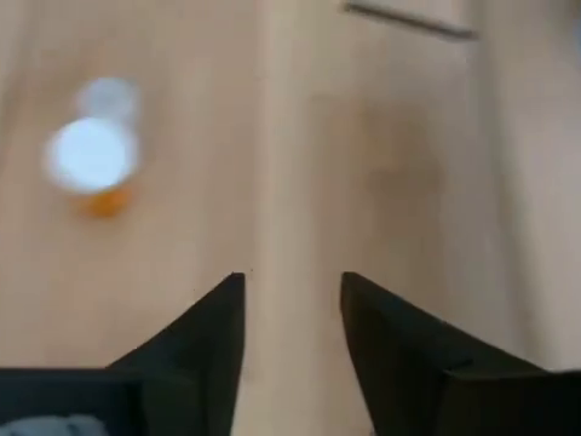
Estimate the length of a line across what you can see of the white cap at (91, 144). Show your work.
True size: about 4.5 cm
Endpoints: (91, 118), (91, 193)
Size in pixels = 193 - 118 = 75 px
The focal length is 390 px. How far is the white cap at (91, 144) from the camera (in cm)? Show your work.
Depth = focal length * true size / size in pixels = 390 * 4.5 / 75 = 23.4 cm
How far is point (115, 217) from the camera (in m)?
0.280
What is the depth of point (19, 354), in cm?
24.0
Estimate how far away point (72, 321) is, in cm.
25.3
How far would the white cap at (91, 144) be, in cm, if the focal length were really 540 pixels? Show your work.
Depth = focal length * true size / size in pixels = 540 * 4.5 / 75 = 32.4 cm
